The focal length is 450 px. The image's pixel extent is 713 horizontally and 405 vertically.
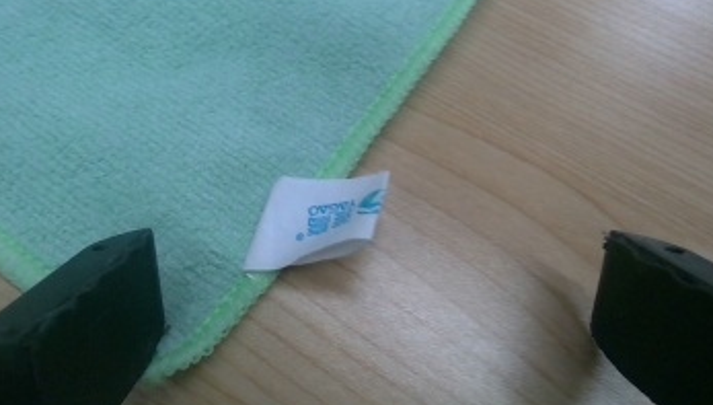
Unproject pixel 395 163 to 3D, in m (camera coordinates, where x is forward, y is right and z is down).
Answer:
(0.116, 0.010, -0.010)

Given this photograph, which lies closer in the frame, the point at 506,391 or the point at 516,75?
the point at 506,391

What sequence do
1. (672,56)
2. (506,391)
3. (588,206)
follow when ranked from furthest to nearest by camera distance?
1. (672,56)
2. (588,206)
3. (506,391)

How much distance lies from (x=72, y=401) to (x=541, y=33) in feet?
0.480

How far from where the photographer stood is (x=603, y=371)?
0.098m

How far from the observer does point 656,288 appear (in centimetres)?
7.3

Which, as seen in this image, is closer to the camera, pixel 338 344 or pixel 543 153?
pixel 338 344

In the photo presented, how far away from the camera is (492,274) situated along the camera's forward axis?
0.105 meters

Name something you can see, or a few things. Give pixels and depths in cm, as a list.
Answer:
- small white tag (317, 221): 10.3 cm

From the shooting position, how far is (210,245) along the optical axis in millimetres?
103

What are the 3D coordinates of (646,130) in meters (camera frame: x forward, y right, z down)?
(0.126, 0.079, -0.019)

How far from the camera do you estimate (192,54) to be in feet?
0.415

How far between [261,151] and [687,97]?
0.120m

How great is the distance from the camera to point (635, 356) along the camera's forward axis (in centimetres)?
7.8

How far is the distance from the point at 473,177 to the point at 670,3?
3.74 inches

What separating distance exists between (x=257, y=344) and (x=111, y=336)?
0.113 feet

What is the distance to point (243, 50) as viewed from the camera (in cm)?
12.8

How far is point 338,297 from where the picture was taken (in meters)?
0.100
